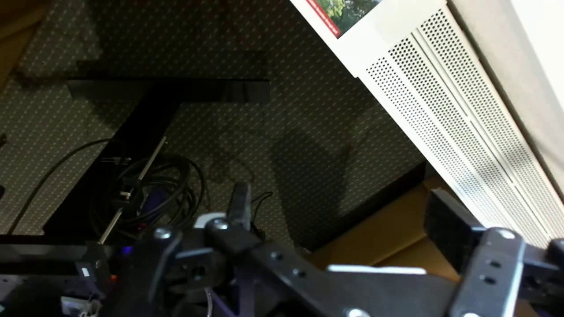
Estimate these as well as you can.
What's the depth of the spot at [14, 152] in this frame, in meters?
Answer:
1.204 m.
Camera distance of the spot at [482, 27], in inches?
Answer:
Close to 12.0 in.
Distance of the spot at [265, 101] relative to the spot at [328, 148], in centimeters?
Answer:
It comes to 33.3 cm.
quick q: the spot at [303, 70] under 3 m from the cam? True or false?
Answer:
True.
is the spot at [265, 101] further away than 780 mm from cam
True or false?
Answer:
True.
